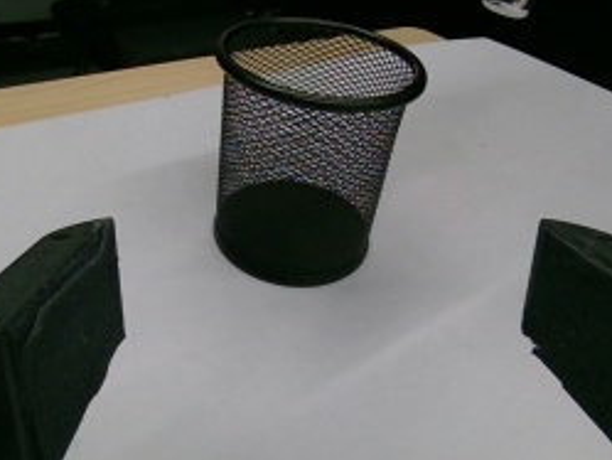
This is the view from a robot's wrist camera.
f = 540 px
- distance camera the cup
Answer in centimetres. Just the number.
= 21.1
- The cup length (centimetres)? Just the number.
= 12.7
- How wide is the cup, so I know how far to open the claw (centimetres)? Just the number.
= 7.6
